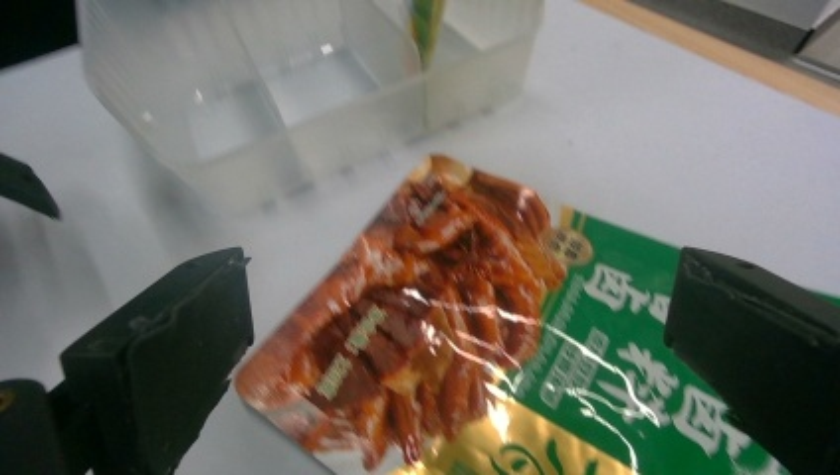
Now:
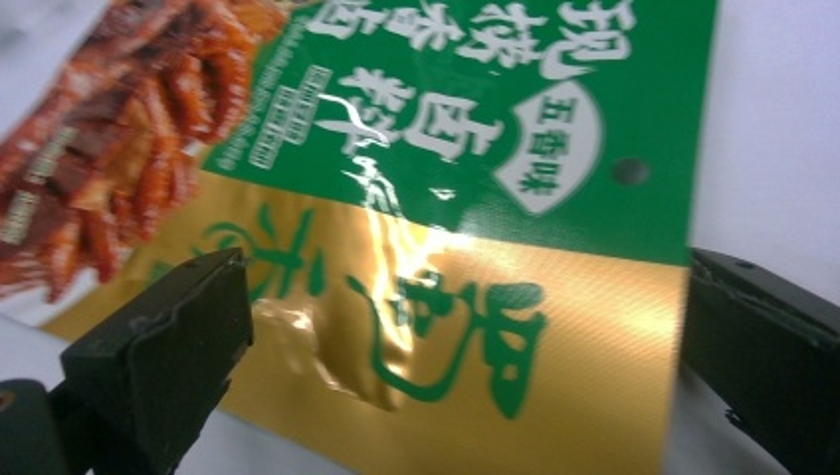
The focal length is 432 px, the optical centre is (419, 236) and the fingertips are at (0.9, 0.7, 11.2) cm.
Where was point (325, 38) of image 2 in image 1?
[600, 305]
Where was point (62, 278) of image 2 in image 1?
[373, 447]
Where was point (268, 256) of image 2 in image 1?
out of view
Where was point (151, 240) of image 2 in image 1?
[454, 441]
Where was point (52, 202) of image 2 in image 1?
[365, 374]
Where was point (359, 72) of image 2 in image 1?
[632, 348]
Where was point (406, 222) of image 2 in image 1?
out of view
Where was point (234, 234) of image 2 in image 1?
[526, 459]
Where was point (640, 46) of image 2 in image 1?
out of view
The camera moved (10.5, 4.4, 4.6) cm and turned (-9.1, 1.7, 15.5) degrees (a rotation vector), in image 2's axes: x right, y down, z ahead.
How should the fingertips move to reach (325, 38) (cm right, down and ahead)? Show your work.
Match in image 1: (600, 305)
Lens distortion: small
With the camera's turn undone = (600, 305) rotated by (9.1, -1.7, -15.5) degrees = (587, 188)
Shift in x = 587 - 325 = 262 px
Pixels from centre = 587 - 419 = 168 px
Depth = (focal length · move right - pixels from centre · move ahead) / shift = (432 · 10.5 - 168 · 4.6) / 262 = (4536 - 772.8) / 262 = 3763.2 / 262 = 14.4 cm
Right of the camera = (x - centre x) · depth / focal length = (325 - 419) · 14.4 / 432 = -3.1 cm
Down from the camera = (y - centre y) · depth / focal length = (38 - 236) · 14.4 / 432 = -6.6 cm
Offset = (right, down, depth) - fingertips = (-3.1, -6.6, 14.4) - (0.9, 0.7, 11.2) = (-4.0, -7.3, 3.2) cm
If I closed now, would that point be between the fingertips? no
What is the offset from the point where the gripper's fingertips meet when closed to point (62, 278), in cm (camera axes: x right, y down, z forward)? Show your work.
Match in image 1: (373, 447)
Lens distortion: small
With the camera's turn undone = (373, 447) rotated by (9.1, -1.7, -15.5) degrees = (409, 374)
Shift in x = 409 - 62 = 347 px
Pixels from centre = 409 - 419 = -10 px
Depth = (focal length · move right - pixels from centre · move ahead) / shift = (432 · 10.5 - (-10) · 4.6) / 347 = (4536 - (-46)) / 347 = 4582 / 347 = 13.2 cm
Right of the camera = (x - centre x) · depth / focal length = (62 - 419) · 13.2 / 432 = -10.9 cm
Down from the camera = (y - centre y) · depth / focal length = (278 - 236) · 13.2 / 432 = 1.3 cm
Offset = (right, down, depth) - fingertips = (-10.9, 1.3, 13.2) - (0.9, 0.7, 11.2) = (-11.8, 0.6, 2.0) cm
If I closed now, would that point be between the fingertips? no
